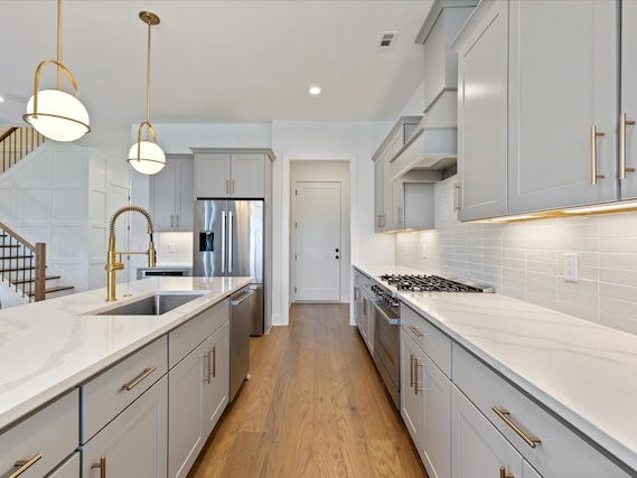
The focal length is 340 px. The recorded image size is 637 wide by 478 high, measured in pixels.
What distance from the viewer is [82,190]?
16.8ft

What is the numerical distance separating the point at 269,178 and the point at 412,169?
227 cm

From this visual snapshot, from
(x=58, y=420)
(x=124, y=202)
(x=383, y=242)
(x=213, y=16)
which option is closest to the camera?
(x=58, y=420)

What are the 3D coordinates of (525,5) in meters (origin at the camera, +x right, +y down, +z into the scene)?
(0.79, -0.89, 1.31)

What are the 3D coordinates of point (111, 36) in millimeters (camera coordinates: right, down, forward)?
(-1759, -1721, 2868)

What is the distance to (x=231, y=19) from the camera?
265cm

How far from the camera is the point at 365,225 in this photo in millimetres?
4897

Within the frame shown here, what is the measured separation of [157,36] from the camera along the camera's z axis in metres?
2.86

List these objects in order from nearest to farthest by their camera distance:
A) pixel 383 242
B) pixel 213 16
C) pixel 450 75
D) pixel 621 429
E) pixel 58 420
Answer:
pixel 621 429 < pixel 58 420 < pixel 450 75 < pixel 213 16 < pixel 383 242

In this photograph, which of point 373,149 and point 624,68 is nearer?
point 624,68

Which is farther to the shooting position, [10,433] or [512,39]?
[512,39]

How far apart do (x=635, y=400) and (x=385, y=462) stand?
1508 millimetres

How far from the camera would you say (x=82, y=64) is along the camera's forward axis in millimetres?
3311

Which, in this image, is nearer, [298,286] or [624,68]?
[624,68]

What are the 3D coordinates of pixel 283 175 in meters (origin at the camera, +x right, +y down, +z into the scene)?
(-0.49, -0.91, 4.83)

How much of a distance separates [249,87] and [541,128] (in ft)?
10.9

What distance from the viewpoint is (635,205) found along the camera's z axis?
3.35 ft

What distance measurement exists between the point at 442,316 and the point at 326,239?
514 centimetres

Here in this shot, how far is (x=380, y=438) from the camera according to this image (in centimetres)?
214

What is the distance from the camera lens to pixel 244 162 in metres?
4.49

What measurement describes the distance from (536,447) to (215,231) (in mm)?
4078

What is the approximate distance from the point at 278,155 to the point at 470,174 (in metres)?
3.47

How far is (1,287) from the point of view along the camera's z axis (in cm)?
467
